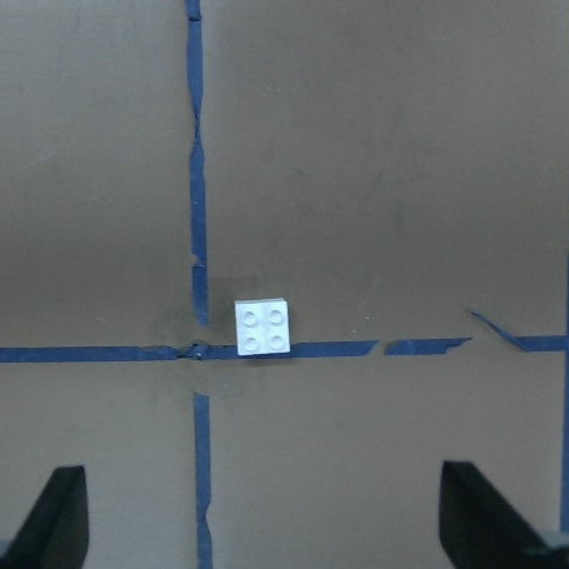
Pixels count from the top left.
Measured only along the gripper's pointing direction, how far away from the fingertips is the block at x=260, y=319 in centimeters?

Roughly 19.6 cm.

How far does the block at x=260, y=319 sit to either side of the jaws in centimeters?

Right: 1.4 cm.

